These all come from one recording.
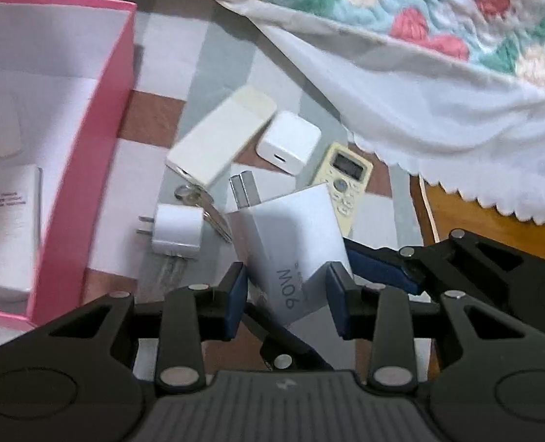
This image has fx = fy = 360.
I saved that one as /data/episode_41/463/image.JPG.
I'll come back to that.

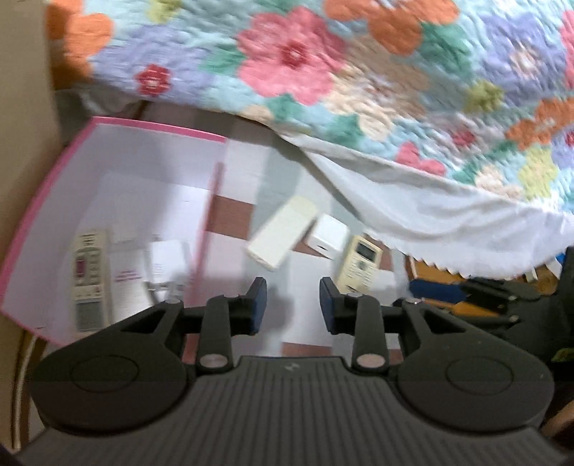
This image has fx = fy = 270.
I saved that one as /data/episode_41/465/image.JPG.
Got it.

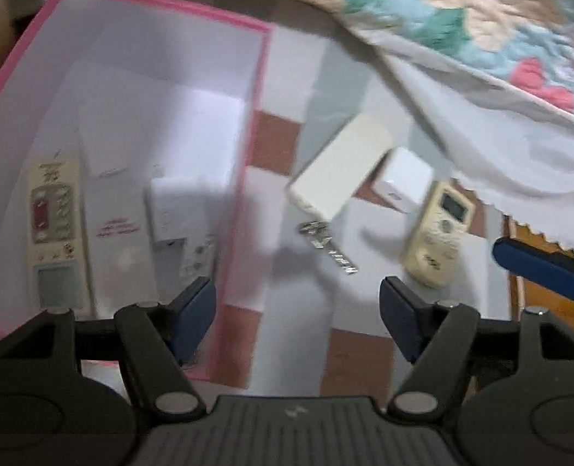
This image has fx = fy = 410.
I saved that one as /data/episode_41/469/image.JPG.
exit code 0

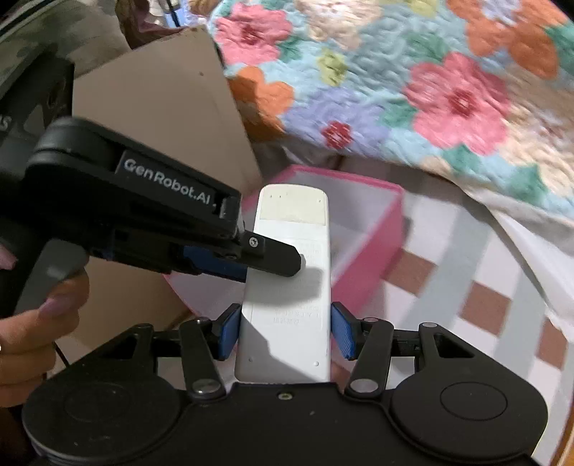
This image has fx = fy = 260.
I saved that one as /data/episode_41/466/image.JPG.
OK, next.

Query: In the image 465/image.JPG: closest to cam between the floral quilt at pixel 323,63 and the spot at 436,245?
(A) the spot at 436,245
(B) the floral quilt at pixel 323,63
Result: B
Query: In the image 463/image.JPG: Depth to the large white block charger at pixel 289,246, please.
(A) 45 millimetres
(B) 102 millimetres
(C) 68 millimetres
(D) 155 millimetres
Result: D
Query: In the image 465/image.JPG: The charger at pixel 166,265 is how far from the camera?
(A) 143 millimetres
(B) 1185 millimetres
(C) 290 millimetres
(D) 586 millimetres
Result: C
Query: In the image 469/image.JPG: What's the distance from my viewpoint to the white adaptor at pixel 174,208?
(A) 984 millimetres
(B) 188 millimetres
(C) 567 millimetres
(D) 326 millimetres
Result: D
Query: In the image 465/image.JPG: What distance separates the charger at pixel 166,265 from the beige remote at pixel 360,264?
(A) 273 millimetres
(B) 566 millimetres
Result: A
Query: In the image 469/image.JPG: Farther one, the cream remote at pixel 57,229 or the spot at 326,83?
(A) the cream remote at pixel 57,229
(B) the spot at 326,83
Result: B
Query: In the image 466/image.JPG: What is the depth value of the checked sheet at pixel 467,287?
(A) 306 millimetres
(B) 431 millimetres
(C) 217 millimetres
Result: A
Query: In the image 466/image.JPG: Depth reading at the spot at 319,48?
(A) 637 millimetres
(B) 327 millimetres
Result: B
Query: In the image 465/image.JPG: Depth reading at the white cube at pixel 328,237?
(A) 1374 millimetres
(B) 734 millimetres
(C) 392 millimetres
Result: C
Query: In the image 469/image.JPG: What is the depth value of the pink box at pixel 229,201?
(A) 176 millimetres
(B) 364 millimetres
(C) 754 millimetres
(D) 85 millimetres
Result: B
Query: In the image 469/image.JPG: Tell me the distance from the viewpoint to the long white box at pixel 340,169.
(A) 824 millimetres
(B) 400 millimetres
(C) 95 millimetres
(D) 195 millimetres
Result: B
